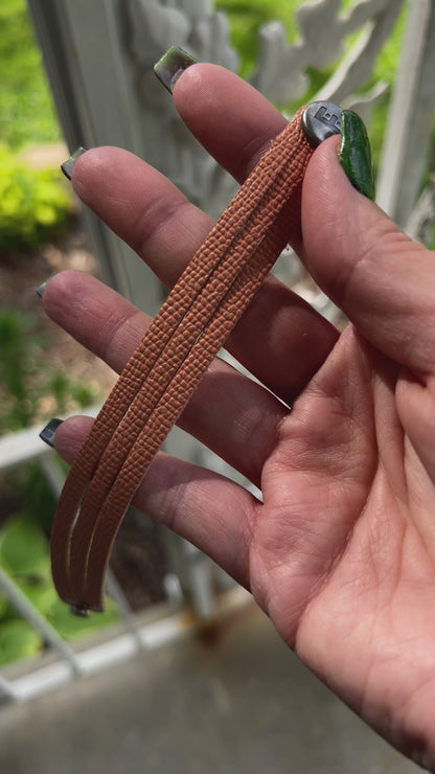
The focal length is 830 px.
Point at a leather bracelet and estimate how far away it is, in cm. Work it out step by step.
Location: (177, 358)
Edge pixels: (55, 584), (319, 103)
Apparent span = √((319 - 55)² + (584 - 103)²) = 549 px
Actual span ≈ 12.8 cm
Depth = focal length × actual span / apparent span = 830 × 12.8 / 549 = 19.4 cm
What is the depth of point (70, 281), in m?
0.206
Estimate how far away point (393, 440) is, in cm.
19.4
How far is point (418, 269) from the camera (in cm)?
17.4
